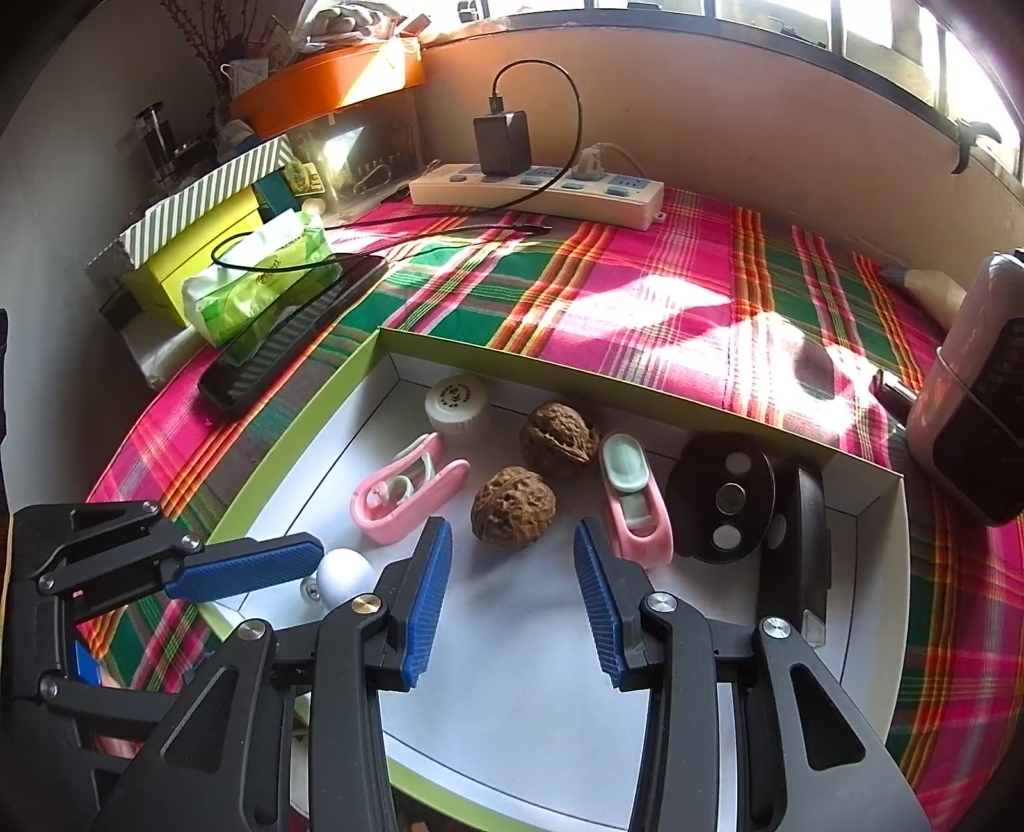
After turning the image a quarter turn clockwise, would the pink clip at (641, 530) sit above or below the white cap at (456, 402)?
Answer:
Below
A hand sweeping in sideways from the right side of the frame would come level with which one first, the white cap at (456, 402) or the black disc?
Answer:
The black disc
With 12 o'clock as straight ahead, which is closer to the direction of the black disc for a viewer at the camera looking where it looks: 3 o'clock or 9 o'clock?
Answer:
3 o'clock
